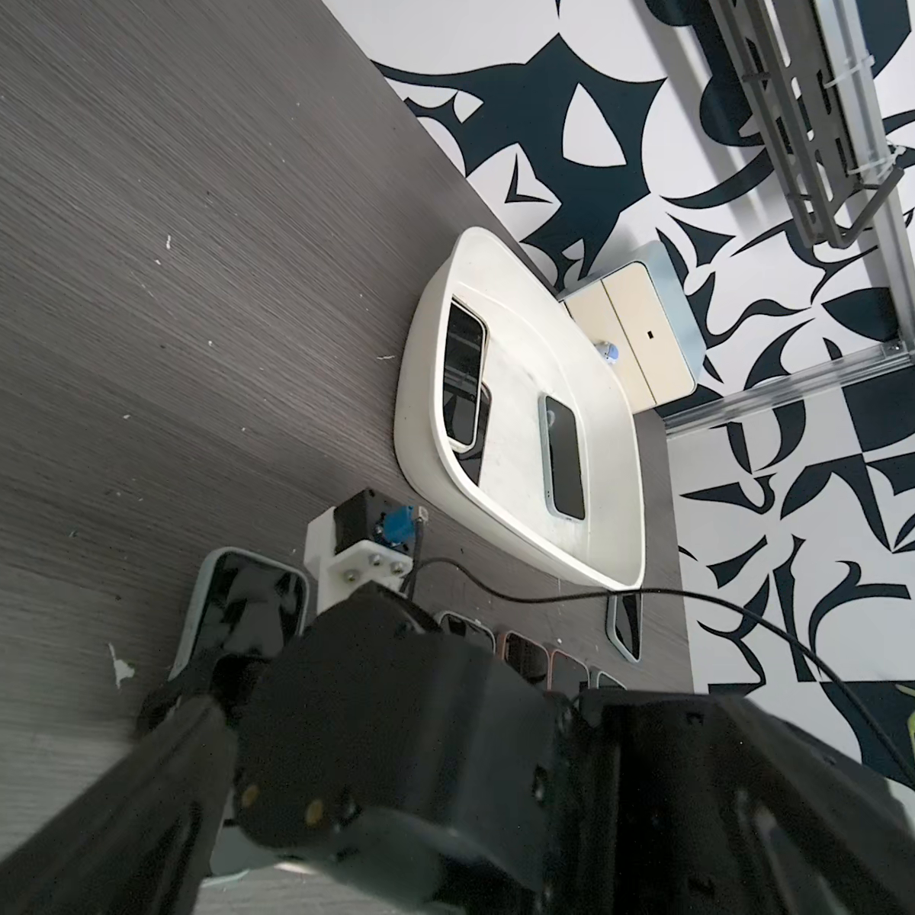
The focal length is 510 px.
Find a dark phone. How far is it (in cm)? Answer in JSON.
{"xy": [563, 452], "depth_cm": 64.6}
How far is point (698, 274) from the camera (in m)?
0.79
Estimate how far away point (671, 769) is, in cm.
13.1
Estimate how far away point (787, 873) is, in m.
0.08
